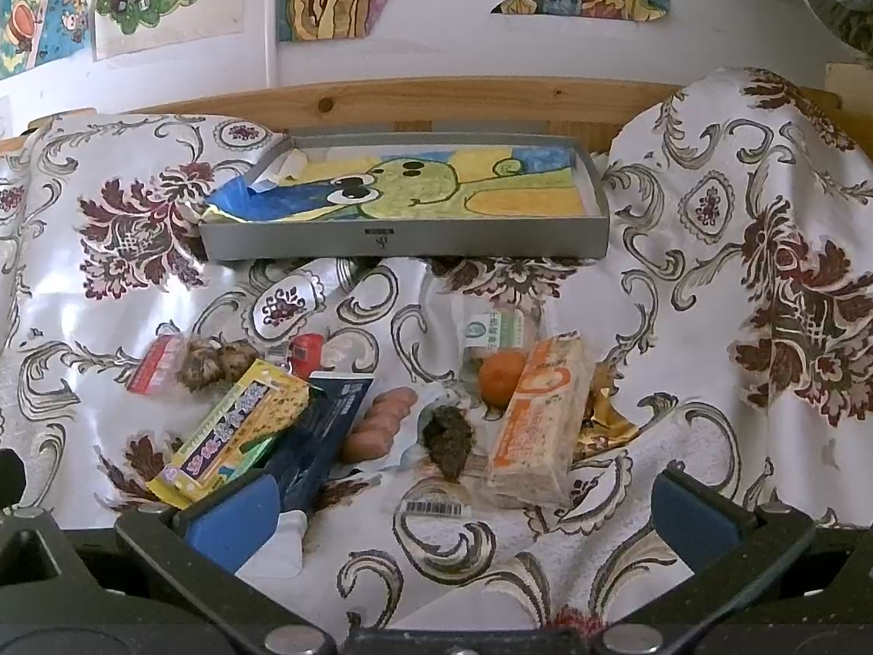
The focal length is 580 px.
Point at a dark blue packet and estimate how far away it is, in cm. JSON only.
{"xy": [324, 433], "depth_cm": 31.2}
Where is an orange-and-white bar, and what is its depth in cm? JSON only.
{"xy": [540, 421], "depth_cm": 28.7}
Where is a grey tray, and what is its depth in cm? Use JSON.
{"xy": [405, 246], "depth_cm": 45.6}
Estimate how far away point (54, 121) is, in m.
0.525
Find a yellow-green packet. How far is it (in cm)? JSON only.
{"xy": [236, 433], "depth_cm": 30.1}
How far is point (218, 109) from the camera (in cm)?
65.6
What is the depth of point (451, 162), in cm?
64.1
